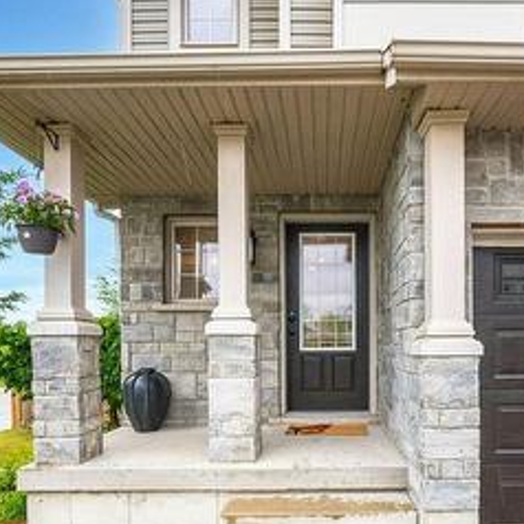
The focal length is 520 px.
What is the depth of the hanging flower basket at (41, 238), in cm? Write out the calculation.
Endpoints: (16, 232), (60, 237)
True size ≈ 28.8 cm
Apparent size = √((60 − 16)² + (237 − 232)²) = 44 px
Distance = focal length × true size ÷ apparent size = 520 × 28.8 ÷ 44 = 340.4 cm
